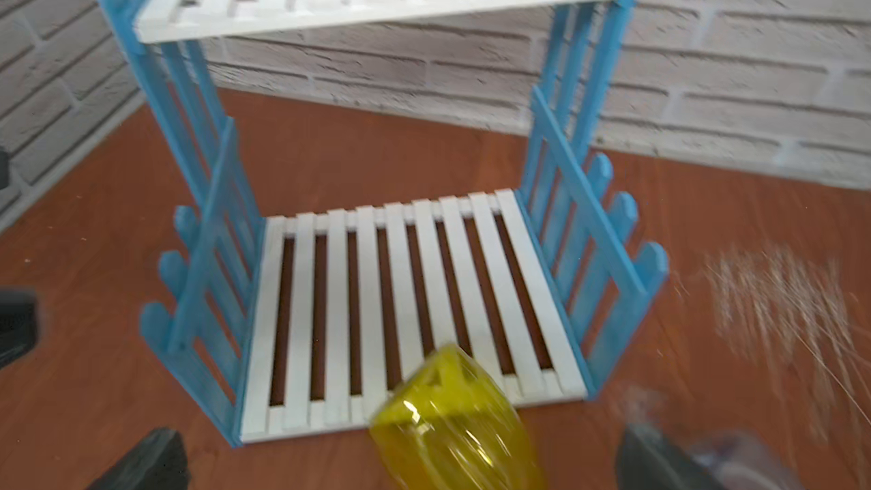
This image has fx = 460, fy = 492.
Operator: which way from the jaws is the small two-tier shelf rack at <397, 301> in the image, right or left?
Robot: left
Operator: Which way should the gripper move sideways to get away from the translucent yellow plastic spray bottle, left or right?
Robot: left
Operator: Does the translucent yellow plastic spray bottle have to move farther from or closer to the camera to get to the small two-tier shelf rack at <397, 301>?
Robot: farther
